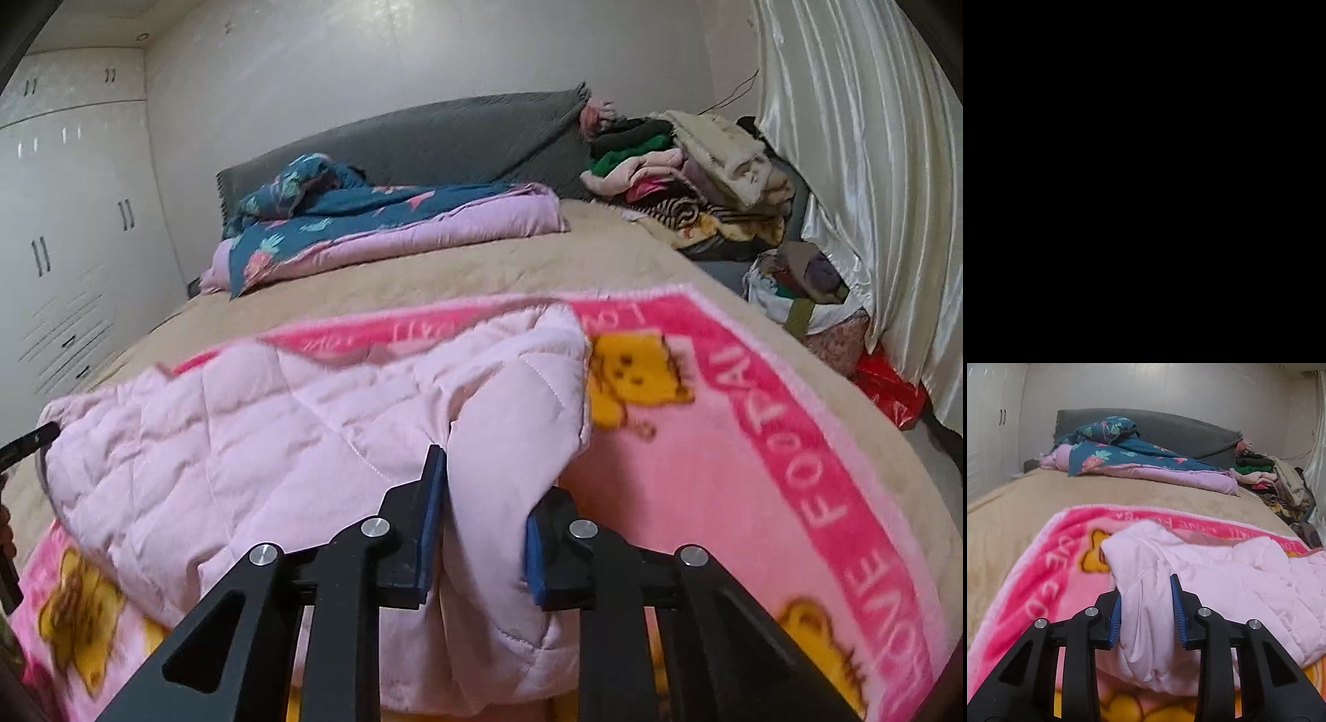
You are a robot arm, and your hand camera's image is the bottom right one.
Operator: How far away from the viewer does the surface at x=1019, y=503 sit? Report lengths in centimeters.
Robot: Somewhere near 58.1 cm.
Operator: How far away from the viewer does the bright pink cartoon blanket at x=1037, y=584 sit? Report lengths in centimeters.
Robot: Somewhere near 25.9 cm.
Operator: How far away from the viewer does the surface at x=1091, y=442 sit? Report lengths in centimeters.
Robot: Somewhere near 107.6 cm.
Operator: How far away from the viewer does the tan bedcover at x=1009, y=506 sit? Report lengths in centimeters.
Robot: Somewhere near 54.0 cm.
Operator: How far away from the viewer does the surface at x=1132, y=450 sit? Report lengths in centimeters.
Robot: Somewhere near 115.6 cm.
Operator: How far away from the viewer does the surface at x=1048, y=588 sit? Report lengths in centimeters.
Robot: Somewhere near 25.4 cm.
